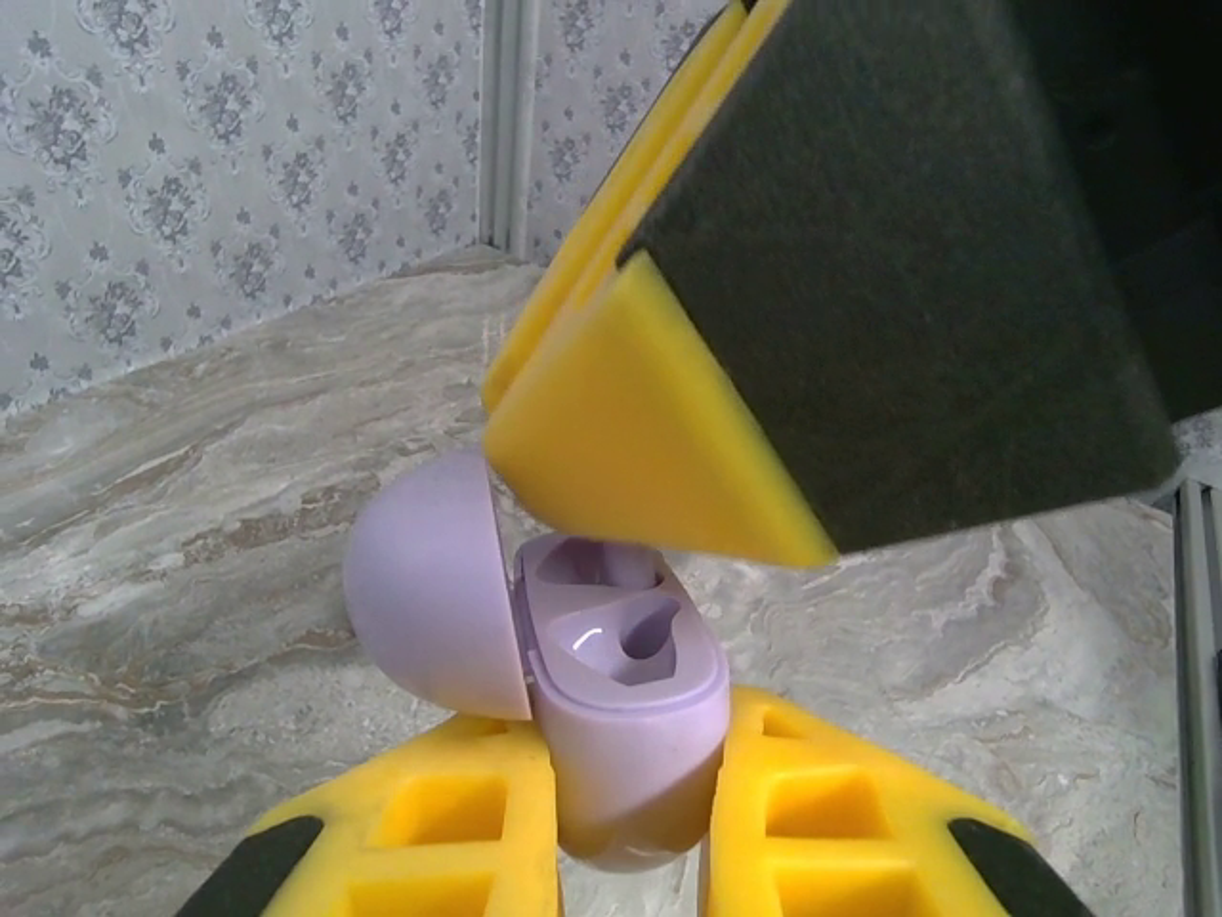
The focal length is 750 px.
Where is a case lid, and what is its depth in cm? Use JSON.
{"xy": [430, 583], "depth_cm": 6.9}
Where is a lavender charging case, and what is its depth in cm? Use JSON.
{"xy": [621, 717], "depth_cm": 7.0}
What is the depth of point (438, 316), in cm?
68.5
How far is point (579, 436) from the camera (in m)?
0.075
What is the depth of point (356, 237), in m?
0.718
